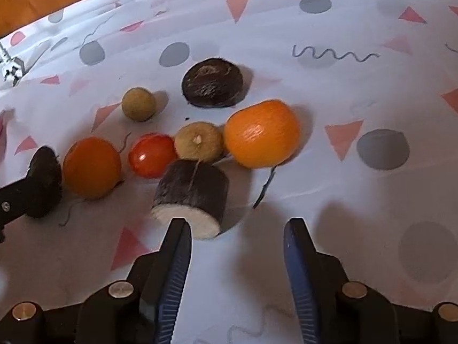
Is it wrong to say that the big orange near x=263, y=134 sits right of the tan fruit near x=138, y=102 from the camera's point of view?
a) yes
b) no
b)
If a vertical line swept across the image from left to right, which would it hit last: the tan fruit near x=138, y=102 or the big orange near x=263, y=134?
a) the tan fruit
b) the big orange
b)
Which way, right or left, should the tomato near x=150, y=155 be pushed, as seen from the camera, to bring it to the middle of the picture?
a) right
b) left
a)
